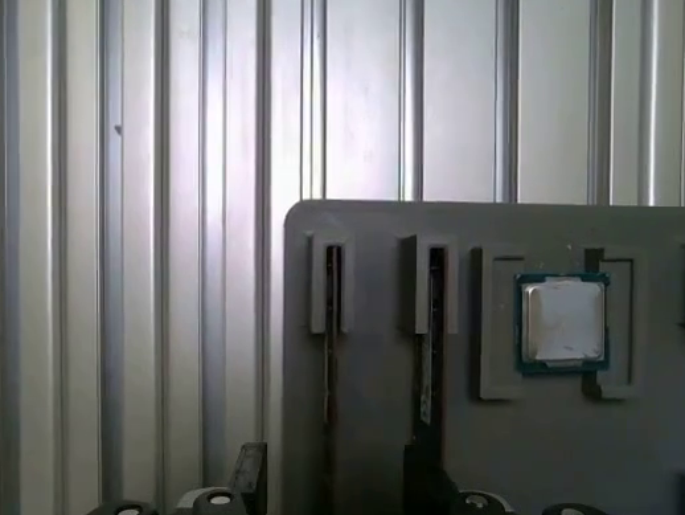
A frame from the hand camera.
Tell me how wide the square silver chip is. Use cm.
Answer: 3.2
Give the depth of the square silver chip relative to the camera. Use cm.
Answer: 19.3
